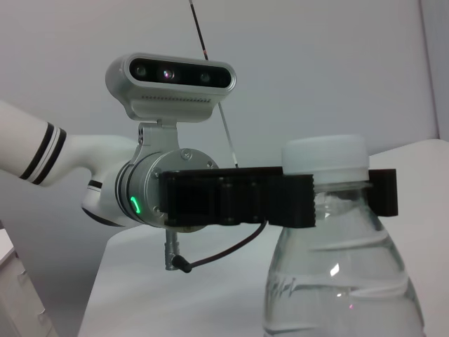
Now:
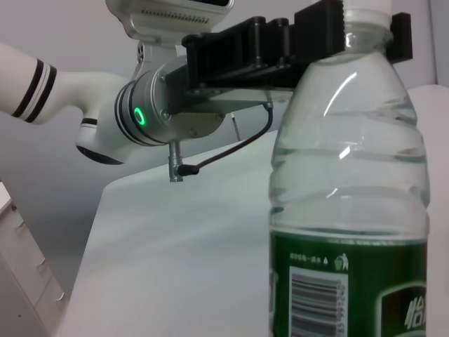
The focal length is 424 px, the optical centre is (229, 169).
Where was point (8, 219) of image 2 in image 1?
[12, 266]
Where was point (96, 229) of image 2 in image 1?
[98, 286]
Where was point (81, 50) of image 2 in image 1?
[90, 107]
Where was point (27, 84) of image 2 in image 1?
[36, 148]
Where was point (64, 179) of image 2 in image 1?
[68, 231]
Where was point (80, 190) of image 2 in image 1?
[84, 242]
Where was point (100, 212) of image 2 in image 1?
[103, 266]
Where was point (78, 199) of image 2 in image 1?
[81, 251]
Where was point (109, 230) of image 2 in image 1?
[111, 287]
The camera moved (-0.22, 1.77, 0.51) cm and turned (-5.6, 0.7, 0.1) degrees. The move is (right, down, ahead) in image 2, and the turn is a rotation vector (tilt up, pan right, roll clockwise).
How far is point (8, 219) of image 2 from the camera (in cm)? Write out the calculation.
Match in image 1: (12, 266)
Lens distortion: small
Corrected for the turn = (12, 266) rotated by (5.6, -0.7, -0.1) degrees = (9, 224)
Shift in y = 224 - 219 = 5 px, too small to triangulate
Depth ~ 145.1 cm
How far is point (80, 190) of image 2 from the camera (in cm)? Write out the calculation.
Match in image 1: (84, 242)
Lens distortion: small
Corrected for the turn = (84, 242) rotated by (5.6, -0.7, -0.1) degrees = (80, 200)
Shift in y = 200 - 190 = 10 px
Pixels from centre = 200 - 169 = 31 px
Depth = (focal length * move down - pixels from centre * move ahead) / shift = (424 * 1.77 - 31 * 0.51) / 10 = (750.48 - 15.81) / 10 = 734.67 / 10 = 73.5 cm
